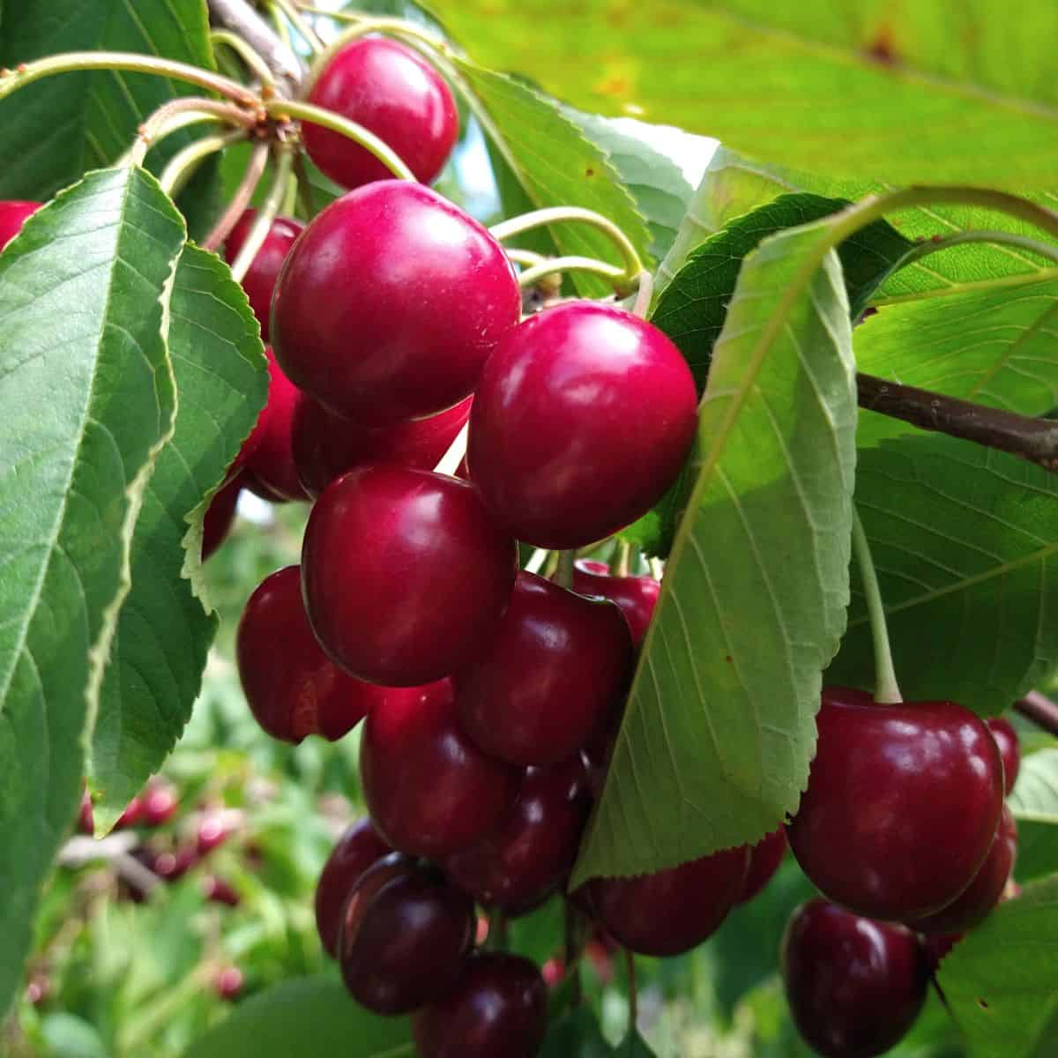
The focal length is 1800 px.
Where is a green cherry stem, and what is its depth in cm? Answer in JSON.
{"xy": [876, 618], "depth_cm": 20.1}
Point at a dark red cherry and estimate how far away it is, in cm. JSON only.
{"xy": [392, 305], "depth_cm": 17.7}
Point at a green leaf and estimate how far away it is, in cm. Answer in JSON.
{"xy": [742, 583], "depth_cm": 17.4}
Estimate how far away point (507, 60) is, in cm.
14.9
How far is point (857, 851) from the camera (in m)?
0.185
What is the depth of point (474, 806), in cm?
20.3
